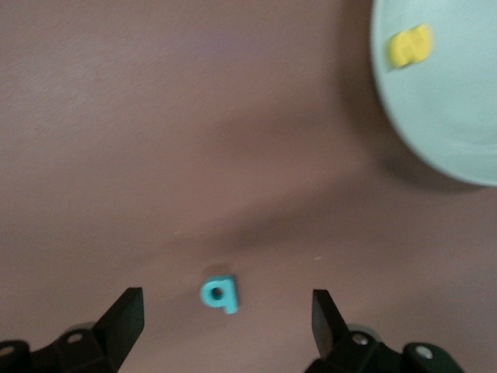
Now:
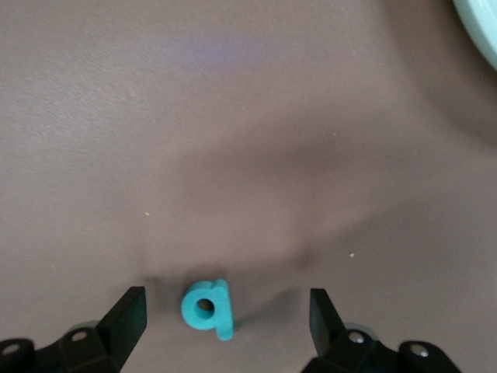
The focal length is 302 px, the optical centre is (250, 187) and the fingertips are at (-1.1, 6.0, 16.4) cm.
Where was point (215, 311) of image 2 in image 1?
[224, 295]
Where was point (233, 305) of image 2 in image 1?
[236, 290]
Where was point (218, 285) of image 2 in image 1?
[226, 278]
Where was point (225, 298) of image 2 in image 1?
[232, 286]
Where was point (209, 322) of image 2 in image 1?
[219, 302]
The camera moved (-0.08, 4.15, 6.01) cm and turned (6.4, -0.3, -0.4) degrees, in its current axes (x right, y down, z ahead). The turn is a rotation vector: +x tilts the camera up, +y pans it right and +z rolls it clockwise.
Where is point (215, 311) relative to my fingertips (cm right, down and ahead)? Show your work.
Match in image 1: (224, 295)
Lens distortion: small
With the camera's turn undone = (224, 295) rotated by (-6.4, 0.3, 0.4) degrees = (223, 335)
Parallax in y = 335 - 311 = 24 px
Pixels from centre = 335 - 187 = 148 px
Depth = (focal length * move down - pixels from centre * move ahead) / parallax = (302 * 4.15 - 148 * 6.01) / 24 = (1253.3 - 889.48) / 24 = 363.82 / 24 = 15.2 cm
Right of the camera = (x - centre x) * depth / focal length = (215 - 250) * 15.2 / 302 = -1.8 cm
Down from the camera = (y - centre y) * depth / focal length = (311 - 187) * 15.2 / 302 = 6.2 cm
From the fingertips = (right, down, depth) - fingertips = (-1.8, 6.2, 15.2) - (-1.1, 6.0, 16.4) = (-0.7, 0.2, -1.2) cm
Between the fingers? yes
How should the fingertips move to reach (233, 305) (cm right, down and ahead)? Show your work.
Match in image 1: (236, 290)
Lens distortion: small
With the camera's turn undone = (236, 290) rotated by (-6.4, 0.3, 0.4) degrees = (236, 329)
Parallax in y = 329 - 305 = 24 px
Pixels from centre = 329 - 187 = 142 px
Depth = (focal length * move down - pixels from centre * move ahead) / parallax = (302 * 4.15 - 142 * 6.01) / 24 = (1253.3 - 853.42) / 24 = 399.88 / 24 = 16.7 cm
Right of the camera = (x - centre x) * depth / focal length = (233 - 250) * 16.7 / 302 = -0.9 cm
Down from the camera = (y - centre y) * depth / focal length = (305 - 187) * 16.7 / 302 = 6.5 cm
From the fingertips = (right, down, depth) - fingertips = (-0.9, 6.5, 16.7) - (-1.1, 6.0, 16.4) = (0.2, 0.5, 0.3) cm
Between the fingers? yes
